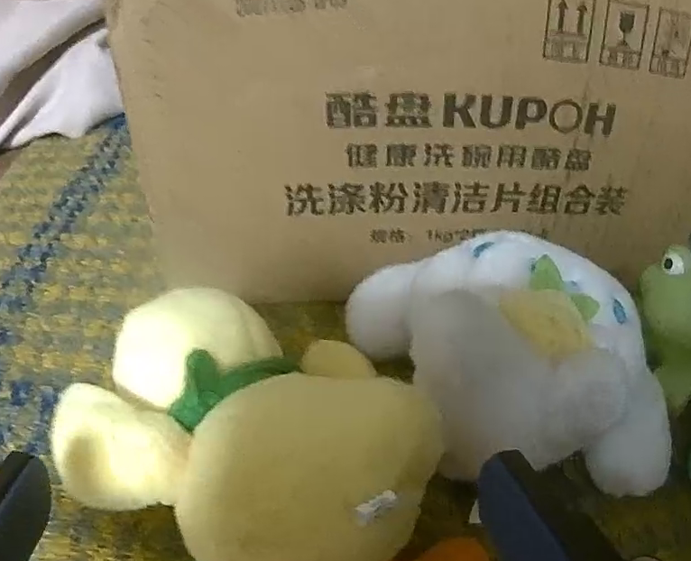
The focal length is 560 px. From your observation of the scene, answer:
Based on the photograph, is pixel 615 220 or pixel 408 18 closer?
pixel 408 18

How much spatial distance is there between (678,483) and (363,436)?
0.14 m

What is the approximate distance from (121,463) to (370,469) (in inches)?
2.40

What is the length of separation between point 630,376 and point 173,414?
13.6cm

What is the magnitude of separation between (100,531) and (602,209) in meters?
0.22

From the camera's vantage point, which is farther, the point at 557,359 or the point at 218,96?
the point at 218,96

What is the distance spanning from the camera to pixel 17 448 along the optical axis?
17.7cm

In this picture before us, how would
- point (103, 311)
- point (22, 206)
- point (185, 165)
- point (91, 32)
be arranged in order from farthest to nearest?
1. point (91, 32)
2. point (22, 206)
3. point (103, 311)
4. point (185, 165)

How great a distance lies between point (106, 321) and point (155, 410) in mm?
102

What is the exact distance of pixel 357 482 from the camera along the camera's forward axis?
0.11 meters

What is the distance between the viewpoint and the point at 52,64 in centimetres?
37.0

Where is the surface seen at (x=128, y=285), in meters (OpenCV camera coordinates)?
(-0.102, 0.002, 0.247)

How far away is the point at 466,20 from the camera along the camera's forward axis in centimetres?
15.5

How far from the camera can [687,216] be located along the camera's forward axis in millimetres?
210

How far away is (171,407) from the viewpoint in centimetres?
14.3

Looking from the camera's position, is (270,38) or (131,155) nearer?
(270,38)

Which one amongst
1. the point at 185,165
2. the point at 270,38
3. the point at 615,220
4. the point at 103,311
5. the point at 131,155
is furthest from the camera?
the point at 131,155

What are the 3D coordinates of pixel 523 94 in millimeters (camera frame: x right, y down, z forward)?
(61, -62, 173)

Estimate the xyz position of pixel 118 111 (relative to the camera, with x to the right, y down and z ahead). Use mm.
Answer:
(-173, -134, 393)

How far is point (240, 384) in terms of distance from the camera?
0.15 metres

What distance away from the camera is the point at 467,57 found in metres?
0.16

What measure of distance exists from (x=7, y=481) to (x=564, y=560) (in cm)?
9.6

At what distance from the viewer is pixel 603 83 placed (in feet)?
0.56
